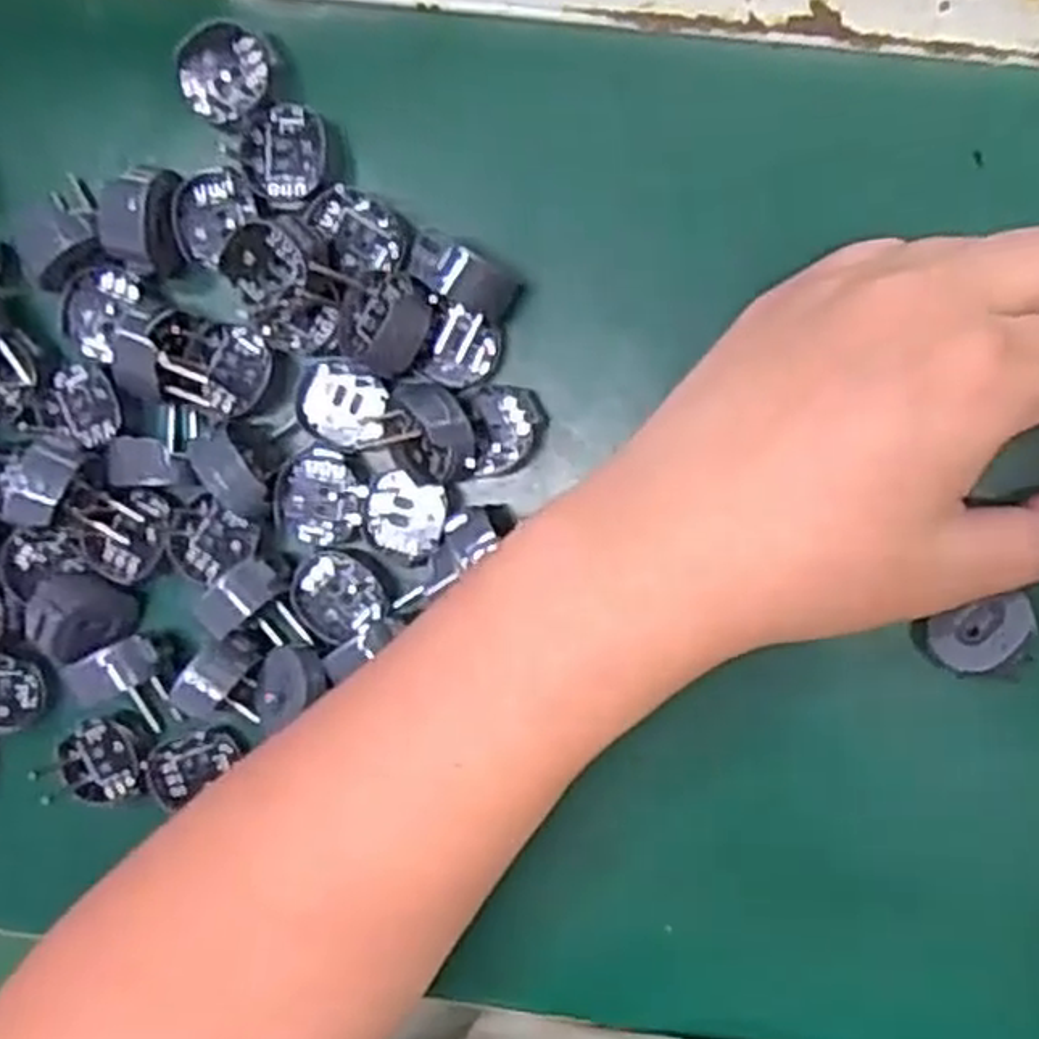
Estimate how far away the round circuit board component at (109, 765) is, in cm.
32.9
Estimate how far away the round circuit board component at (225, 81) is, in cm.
29.9
